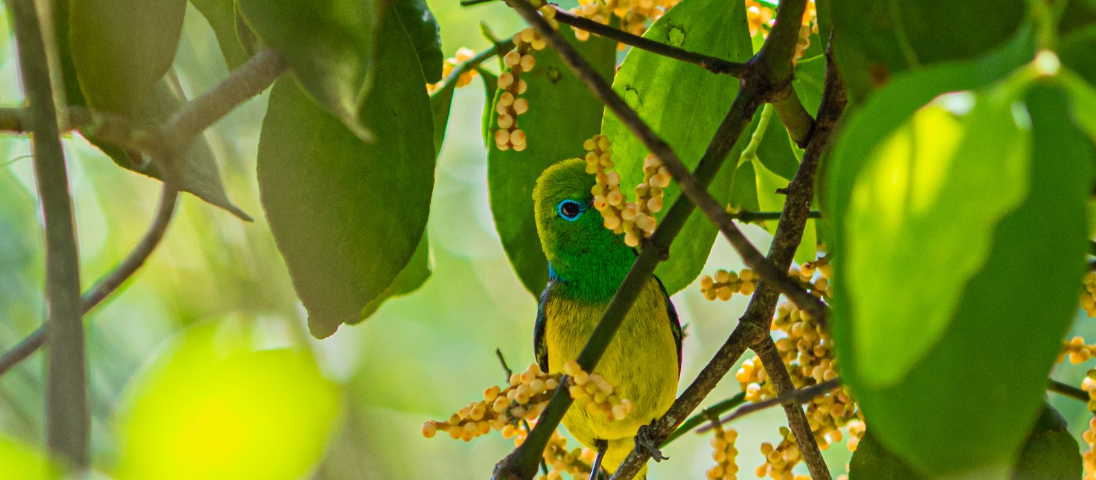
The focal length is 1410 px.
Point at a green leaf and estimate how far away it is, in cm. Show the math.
Pixel: (349, 186)
Edge pixels: (316, 335), (386, 16)
Apparent size = √((386 − 316)² + (335 − 16)²) = 327 px
Actual size ≈ 9.1 cm
Distance = focal length × actual size ÷ apparent size = 1410 × 9.1 ÷ 327 = 39.2 cm
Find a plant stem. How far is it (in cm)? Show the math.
Pixel: (650, 45)
Edge pixels: (556, 14), (744, 71)
Apparent size = √((744 − 556)² + (71 − 14)²) = 196 px
Actual size ≈ 5.5 cm
Distance = focal length × actual size ÷ apparent size = 1410 × 5.5 ÷ 196 = 39.6 cm
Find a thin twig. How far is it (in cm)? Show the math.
Pixel: (779, 400)
Edge pixels: (697, 428), (840, 381)
Apparent size = √((840 − 697)² + (428 − 381)²) = 151 px
Actual size ≈ 3.5 cm
Distance = focal length × actual size ÷ apparent size = 1410 × 3.5 ÷ 151 = 32.7 cm
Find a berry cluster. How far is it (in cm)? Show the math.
Pixel: (500, 408)
Edge pixels: (427, 437), (558, 380)
Apparent size = √((558 − 427)² + (437 − 380)²) = 143 px
Actual size ≈ 4.1 cm
Distance = focal length × actual size ÷ apparent size = 1410 × 4.1 ÷ 143 = 40.4 cm
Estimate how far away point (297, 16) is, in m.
0.337
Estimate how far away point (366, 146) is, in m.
0.396
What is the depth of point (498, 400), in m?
0.398
